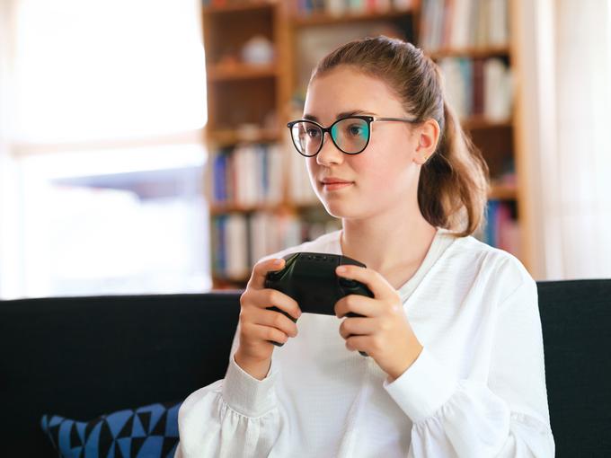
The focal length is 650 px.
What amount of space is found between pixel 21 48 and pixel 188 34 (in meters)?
1.15

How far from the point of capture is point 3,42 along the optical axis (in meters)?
4.23

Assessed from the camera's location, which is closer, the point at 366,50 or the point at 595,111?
the point at 366,50

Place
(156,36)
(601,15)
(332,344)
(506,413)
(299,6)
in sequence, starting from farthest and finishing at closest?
(156,36)
(299,6)
(601,15)
(332,344)
(506,413)

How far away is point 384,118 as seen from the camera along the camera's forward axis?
3.51ft

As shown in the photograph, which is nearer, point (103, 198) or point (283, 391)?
point (283, 391)

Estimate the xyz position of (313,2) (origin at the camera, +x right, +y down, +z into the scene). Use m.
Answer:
(0.04, -1.18, 3.40)

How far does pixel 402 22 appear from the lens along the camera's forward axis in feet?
11.3

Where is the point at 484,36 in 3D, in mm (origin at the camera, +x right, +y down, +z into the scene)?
(856, -920, 3115)

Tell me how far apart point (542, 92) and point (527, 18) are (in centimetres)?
36

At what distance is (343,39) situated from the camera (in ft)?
11.7

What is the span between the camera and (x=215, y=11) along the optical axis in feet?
11.8

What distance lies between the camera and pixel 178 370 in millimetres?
1404

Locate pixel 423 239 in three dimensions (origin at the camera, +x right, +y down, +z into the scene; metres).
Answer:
(0.22, 0.02, 1.19)

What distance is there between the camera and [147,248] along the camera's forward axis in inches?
167

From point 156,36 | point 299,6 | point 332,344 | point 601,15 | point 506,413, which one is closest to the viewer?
point 506,413

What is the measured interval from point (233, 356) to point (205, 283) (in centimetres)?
312

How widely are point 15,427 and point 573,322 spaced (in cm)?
120

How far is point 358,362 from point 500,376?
23 centimetres

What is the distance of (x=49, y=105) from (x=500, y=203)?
9.55 ft

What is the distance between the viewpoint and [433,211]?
51.6 inches

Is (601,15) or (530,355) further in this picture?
(601,15)

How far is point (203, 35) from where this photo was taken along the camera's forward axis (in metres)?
3.59
